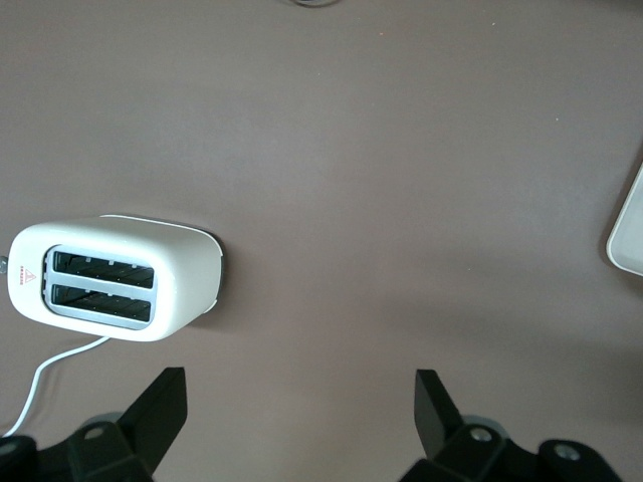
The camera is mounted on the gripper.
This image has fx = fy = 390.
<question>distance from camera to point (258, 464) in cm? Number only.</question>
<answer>64.7</answer>
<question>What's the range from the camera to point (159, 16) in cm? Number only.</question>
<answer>57.4</answer>
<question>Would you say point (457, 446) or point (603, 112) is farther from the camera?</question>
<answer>point (603, 112)</answer>
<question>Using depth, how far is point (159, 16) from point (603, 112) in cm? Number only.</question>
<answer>65.5</answer>
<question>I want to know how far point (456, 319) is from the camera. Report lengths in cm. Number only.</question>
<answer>59.1</answer>
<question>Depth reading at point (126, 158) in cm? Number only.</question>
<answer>60.4</answer>
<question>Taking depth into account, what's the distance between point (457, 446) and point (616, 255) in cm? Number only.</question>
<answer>59.6</answer>
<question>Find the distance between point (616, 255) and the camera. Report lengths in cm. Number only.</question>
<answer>55.5</answer>
